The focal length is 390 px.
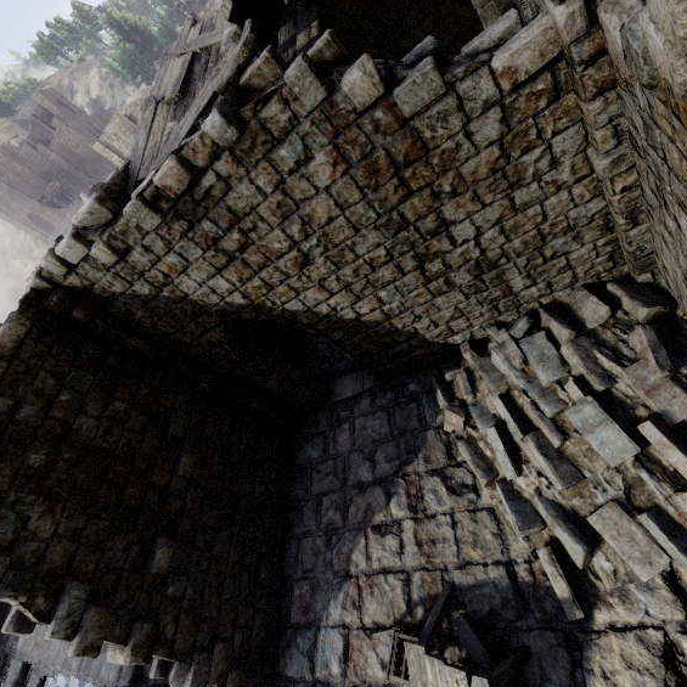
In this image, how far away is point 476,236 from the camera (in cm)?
595

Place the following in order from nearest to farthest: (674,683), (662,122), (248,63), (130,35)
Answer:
1. (662,122)
2. (674,683)
3. (248,63)
4. (130,35)

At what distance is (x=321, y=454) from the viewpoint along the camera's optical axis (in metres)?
10.1

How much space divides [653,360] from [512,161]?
3.33 meters

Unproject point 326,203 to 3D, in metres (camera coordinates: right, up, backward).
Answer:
(-0.24, 2.04, -5.56)

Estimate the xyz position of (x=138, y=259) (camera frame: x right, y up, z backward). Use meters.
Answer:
(-3.48, 1.44, -6.66)

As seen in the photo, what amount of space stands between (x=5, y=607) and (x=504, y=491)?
25372mm

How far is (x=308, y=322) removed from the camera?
793 centimetres

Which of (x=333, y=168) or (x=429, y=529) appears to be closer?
(x=333, y=168)

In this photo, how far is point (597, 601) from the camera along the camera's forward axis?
537cm

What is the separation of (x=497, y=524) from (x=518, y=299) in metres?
3.96

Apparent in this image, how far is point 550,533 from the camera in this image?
591 centimetres

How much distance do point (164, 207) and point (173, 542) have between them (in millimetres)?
6153

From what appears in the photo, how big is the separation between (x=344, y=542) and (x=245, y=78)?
8565 millimetres

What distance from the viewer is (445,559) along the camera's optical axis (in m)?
6.96

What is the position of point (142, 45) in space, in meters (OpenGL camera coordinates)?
(-36.50, 54.51, -70.02)

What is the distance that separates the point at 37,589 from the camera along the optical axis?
6097 mm

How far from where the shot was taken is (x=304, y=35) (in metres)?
8.11

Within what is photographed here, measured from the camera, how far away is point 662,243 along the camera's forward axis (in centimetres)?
497

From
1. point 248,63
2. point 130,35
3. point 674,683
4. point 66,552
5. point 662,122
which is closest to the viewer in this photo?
point 662,122

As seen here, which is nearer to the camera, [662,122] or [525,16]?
[662,122]

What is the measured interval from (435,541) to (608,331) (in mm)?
4704

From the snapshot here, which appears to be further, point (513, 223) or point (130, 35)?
point (130, 35)
